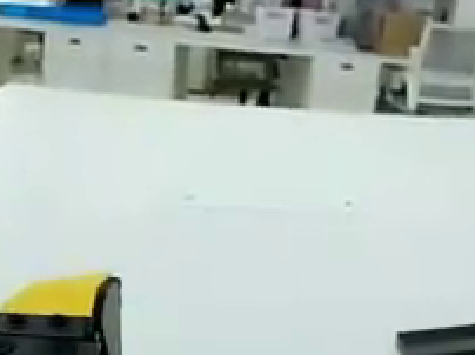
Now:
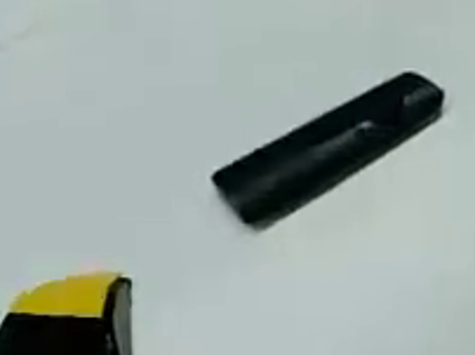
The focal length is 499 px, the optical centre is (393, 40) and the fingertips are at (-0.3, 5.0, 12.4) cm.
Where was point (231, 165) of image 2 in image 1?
[413, 331]
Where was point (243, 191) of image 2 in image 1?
[415, 348]
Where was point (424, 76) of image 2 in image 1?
out of view
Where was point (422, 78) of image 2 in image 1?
out of view
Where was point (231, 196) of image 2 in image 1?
[406, 347]
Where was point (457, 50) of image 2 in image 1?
out of view
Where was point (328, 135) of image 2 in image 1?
out of view
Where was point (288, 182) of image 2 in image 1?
[449, 352]
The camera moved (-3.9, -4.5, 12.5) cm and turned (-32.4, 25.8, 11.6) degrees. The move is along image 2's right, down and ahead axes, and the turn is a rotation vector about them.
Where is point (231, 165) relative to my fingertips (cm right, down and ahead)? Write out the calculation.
In image 1: (413, 331)
Lens distortion: too large to triangulate
Depth by eye ≈ 25.3 cm
Right of the camera ≈ -8.7 cm
Down from the camera ≈ 6.8 cm
From the fingertips = (right, down, depth) − fingertips = (-8.7, 6.8, 25.3) − (-0.3, 5.0, 12.4) = (-8.4, 1.8, 12.9) cm
Would the fingertips close on that exact spot? no
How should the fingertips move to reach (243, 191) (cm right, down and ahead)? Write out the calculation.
In image 1: (415, 348)
Lens distortion: too large to triangulate
Depth by eye ≈ 23.7 cm
Right of the camera ≈ -7.6 cm
Down from the camera ≈ 7.7 cm
From the fingertips = (right, down, depth) − fingertips = (-7.6, 7.7, 23.7) − (-0.3, 5.0, 12.4) = (-7.3, 2.7, 11.3) cm
Would the fingertips close on that exact spot? no
